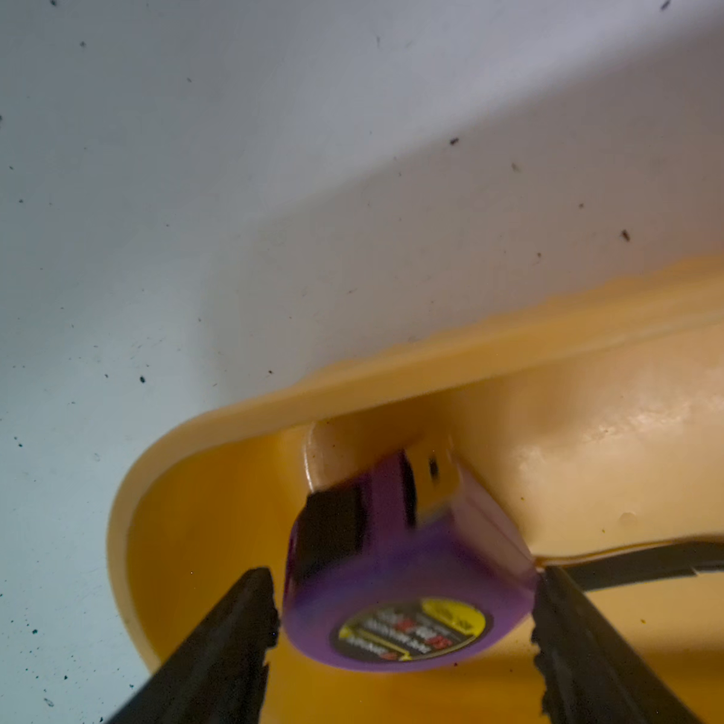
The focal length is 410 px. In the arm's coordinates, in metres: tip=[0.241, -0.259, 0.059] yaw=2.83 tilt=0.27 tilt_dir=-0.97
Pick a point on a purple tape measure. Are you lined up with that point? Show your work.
Purple tape measure: at (397, 583)
Going straight down, the gripper lands at: (407, 580)
Offset right in the image ≈ -0.002 m
Offset up in the image ≈ -0.002 m
Image right, in the arm's axes = (cos(yaw), sin(yaw)) = (cos(2.83), sin(2.83)) = (-0.952, 0.307)
Image up, in the arm's axes = (-sin(yaw), cos(yaw)) = (-0.307, -0.952)
Move = offset right × image right + offset up × image up = -0.002 × (-0.952, 0.307) + (-0.002) × (-0.307, -0.952) = (0.003, 0.001) m
Goal = tip + move = (0.241, -0.259) + (0.003, 0.001) = (0.244, -0.258) m
Length of the move = √(0.003² + 0.001²) = 0.003 m
Lined up (within 0.02 m)? 0.003 < 0.02, so yes
